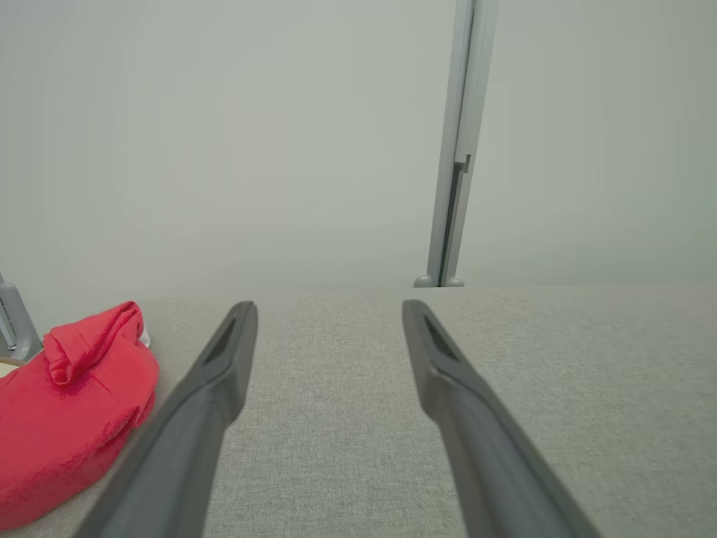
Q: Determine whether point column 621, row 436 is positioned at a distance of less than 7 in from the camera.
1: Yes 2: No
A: 2
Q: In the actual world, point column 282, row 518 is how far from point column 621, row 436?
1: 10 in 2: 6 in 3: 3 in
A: 1
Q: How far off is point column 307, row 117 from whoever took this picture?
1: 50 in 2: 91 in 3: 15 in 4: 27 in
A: 4
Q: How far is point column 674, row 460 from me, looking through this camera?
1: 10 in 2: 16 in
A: 1
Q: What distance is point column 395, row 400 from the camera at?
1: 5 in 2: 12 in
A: 2
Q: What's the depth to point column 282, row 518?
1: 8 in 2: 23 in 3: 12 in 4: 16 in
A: 1
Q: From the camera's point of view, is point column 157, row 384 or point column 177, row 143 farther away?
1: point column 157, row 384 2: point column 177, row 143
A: 2
